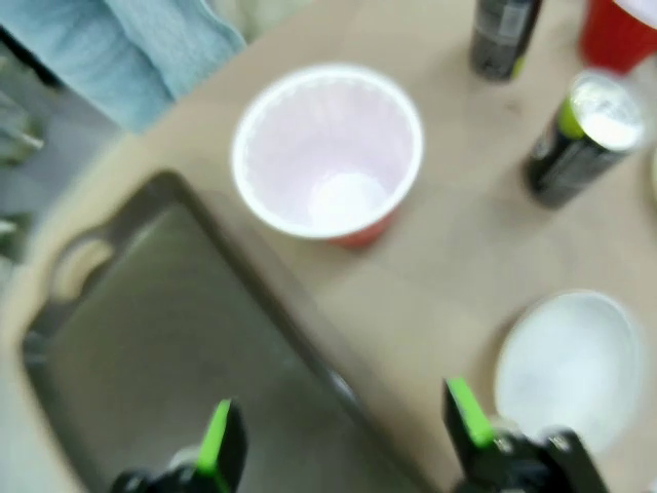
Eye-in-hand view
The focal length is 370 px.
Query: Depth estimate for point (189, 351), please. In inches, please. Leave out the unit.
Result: 11.2
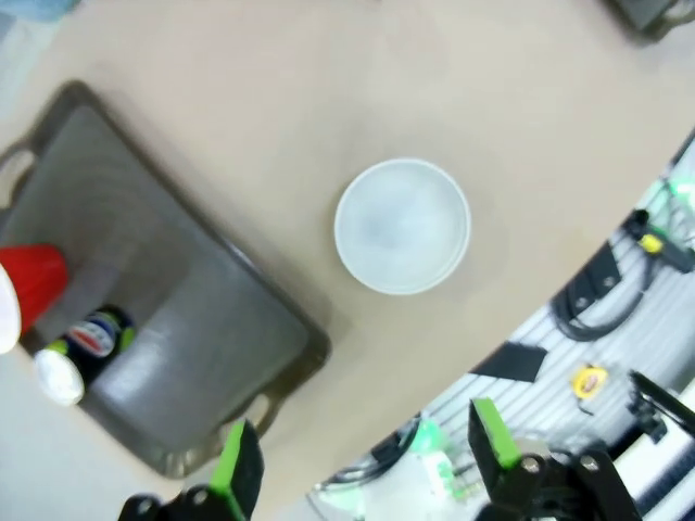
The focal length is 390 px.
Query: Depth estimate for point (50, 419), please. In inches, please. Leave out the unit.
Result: 15.5
